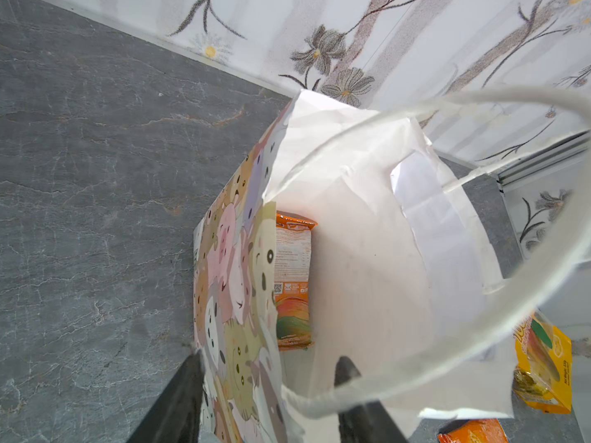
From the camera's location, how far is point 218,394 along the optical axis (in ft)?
0.635

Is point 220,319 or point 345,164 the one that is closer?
point 220,319

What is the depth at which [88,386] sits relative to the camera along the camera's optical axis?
0.266m

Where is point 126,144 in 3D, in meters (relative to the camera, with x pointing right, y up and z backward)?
(-0.234, 0.100, -0.358)

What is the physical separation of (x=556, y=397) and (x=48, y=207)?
0.813 meters

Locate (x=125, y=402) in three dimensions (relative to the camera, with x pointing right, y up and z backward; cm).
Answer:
(-17.7, -17.5, -27.7)

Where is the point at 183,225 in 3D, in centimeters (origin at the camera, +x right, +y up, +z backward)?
(-15.2, -0.5, -36.2)

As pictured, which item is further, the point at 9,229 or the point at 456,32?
the point at 456,32

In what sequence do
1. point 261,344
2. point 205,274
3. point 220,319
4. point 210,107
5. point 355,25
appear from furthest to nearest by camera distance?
1. point 355,25
2. point 210,107
3. point 205,274
4. point 220,319
5. point 261,344

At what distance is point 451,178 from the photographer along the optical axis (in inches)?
8.73

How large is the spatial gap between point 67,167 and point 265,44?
0.378 metres

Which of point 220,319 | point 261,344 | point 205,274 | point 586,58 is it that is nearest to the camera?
point 261,344

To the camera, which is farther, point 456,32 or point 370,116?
point 456,32

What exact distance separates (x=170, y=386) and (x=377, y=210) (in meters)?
0.228

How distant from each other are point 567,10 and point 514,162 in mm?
444

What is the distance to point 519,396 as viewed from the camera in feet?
1.892

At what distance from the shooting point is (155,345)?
0.305 metres

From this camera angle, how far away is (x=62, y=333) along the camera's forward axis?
267 millimetres

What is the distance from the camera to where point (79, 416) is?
0.256 m

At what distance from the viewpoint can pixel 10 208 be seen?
274mm

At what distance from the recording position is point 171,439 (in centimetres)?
6.6

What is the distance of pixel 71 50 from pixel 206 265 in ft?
1.220

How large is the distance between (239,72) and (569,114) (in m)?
0.762
